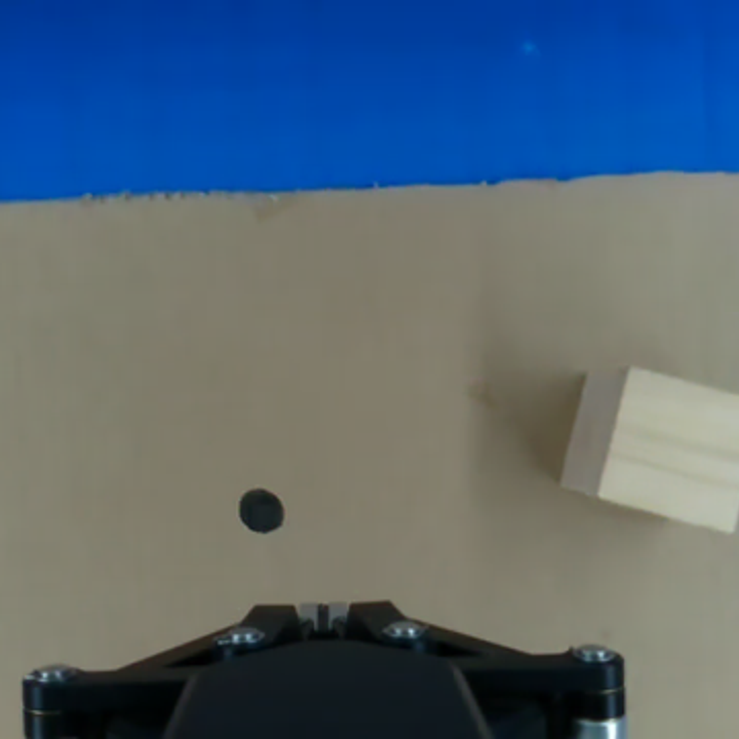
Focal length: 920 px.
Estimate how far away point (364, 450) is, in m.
0.46
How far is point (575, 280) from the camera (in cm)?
46.2
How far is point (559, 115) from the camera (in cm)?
46.7
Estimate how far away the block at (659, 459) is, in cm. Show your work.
Actual span ≈ 5.7 cm
Edges: (646, 509), (680, 380)
Apparent span = √((680 − 646)² + (509 − 380)²) = 133 px
Depth = focal length × actual span / apparent span = 920 × 5.7 / 133 = 39.4 cm
